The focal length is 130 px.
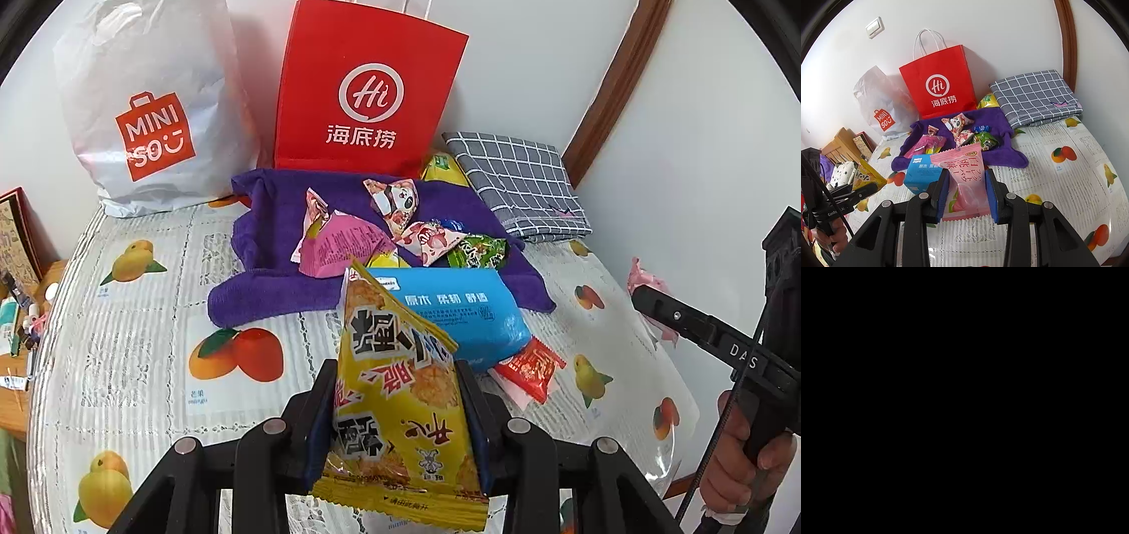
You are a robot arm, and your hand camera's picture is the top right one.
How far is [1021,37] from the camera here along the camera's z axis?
1.133ft

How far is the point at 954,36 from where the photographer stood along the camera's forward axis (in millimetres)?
358

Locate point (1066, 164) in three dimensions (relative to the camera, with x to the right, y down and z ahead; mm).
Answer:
(243, 60, 238)

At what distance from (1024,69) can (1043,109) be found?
21.5cm

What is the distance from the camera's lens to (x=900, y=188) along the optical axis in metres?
0.306

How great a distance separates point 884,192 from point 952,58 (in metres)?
0.465

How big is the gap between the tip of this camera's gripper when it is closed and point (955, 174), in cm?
2.8

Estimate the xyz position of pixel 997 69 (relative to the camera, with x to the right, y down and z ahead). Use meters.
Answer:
(0.124, -0.287, 0.452)

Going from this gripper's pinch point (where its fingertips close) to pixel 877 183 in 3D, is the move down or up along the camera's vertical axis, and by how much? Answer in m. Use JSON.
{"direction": "down", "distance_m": 0.039}

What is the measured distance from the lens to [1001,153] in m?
0.281

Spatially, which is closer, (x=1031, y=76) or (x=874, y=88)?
(x=874, y=88)

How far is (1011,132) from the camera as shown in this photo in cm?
32.1

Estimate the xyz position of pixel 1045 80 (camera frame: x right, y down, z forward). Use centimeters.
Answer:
(32.3, -24.3, 41.3)

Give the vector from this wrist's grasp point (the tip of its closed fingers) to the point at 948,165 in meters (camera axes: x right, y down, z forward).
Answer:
(-0.019, -0.013, -0.017)

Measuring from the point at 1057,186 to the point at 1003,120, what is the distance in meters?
0.241

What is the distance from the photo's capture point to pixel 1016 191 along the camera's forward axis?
0.236 meters

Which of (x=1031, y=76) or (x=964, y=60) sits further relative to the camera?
(x=1031, y=76)

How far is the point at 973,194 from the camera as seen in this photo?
9.7 cm

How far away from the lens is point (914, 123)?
47.8cm

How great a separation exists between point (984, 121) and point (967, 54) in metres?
0.279

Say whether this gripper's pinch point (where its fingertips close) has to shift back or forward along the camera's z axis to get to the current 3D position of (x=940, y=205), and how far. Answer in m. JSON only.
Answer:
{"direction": "back", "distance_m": 0.053}

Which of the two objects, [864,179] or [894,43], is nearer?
[864,179]

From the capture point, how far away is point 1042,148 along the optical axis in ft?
0.966

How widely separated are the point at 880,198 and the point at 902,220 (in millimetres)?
343

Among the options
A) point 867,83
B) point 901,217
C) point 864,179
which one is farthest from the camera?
point 867,83

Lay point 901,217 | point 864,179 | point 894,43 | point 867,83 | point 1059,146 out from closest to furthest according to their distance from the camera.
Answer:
point 901,217 < point 864,179 < point 1059,146 < point 867,83 < point 894,43

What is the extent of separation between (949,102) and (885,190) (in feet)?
1.218
